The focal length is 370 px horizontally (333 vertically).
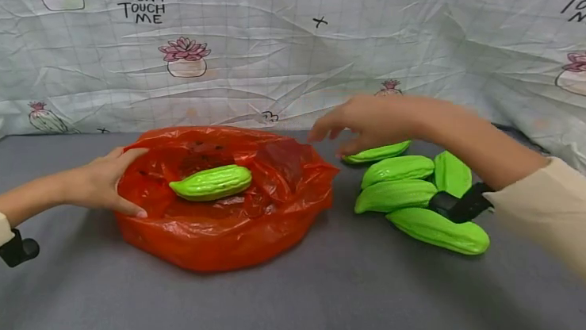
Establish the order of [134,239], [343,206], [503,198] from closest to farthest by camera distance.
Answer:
[503,198], [134,239], [343,206]

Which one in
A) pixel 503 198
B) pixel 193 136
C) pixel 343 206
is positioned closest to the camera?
pixel 503 198

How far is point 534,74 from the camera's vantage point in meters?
0.662

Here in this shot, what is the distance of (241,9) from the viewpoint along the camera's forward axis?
1.750 ft

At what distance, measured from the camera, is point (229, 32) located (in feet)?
1.842

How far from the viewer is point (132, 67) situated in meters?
0.574

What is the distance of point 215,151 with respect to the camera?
624mm

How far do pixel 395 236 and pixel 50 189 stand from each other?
47.4cm

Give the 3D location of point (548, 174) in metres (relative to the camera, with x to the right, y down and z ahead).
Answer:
(0.198, 0.006, 0.345)

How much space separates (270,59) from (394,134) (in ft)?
0.930

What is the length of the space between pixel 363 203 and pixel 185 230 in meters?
0.269

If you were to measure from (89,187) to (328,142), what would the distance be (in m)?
0.326

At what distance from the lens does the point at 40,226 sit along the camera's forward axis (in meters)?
0.523

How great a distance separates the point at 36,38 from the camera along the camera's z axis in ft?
1.633

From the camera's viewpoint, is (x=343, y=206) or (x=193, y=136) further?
(x=343, y=206)

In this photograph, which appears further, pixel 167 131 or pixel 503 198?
pixel 167 131

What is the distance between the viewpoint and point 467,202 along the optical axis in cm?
40.9

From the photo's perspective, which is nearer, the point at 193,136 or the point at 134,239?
the point at 134,239

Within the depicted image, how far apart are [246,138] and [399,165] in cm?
24.6

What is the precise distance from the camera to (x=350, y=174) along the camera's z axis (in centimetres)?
65.5

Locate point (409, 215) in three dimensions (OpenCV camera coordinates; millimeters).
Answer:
(158, 77, 573)

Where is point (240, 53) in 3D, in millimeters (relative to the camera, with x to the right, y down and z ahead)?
(-85, -203, 597)

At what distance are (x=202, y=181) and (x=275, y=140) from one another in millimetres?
136
